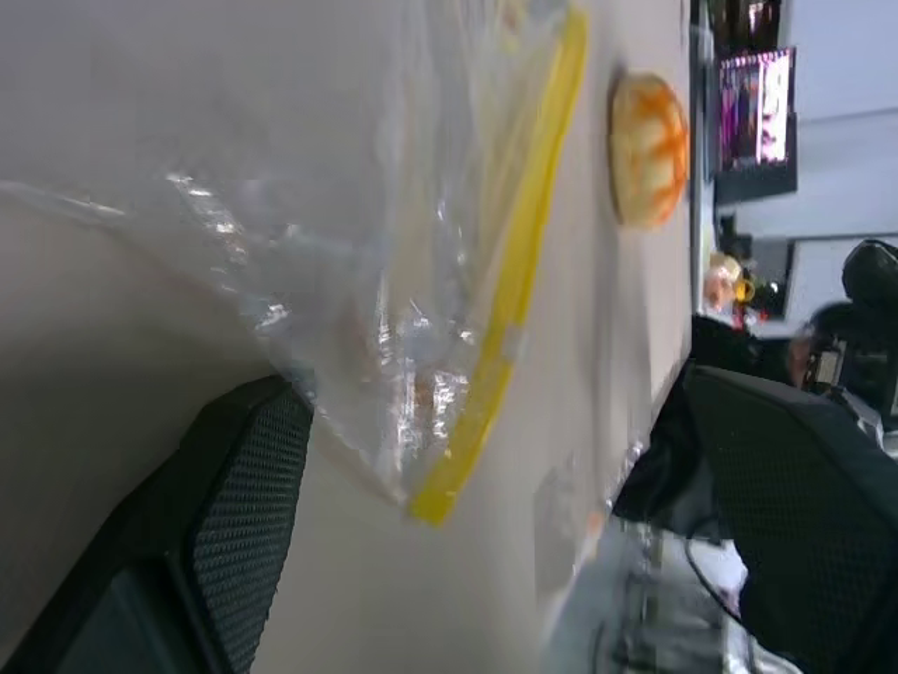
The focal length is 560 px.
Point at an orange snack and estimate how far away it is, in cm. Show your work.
Location: (650, 127)
Edge pixels: (649, 75), (649, 226)
Span in the image = 226 - 75 = 151 px
Real span ≈ 8.6 cm
Distance = focal length × real span / span in the image = 560 × 8.6 / 151 = 31.9 cm
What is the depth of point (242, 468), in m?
0.07
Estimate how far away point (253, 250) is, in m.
0.09
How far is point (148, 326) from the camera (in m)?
0.08
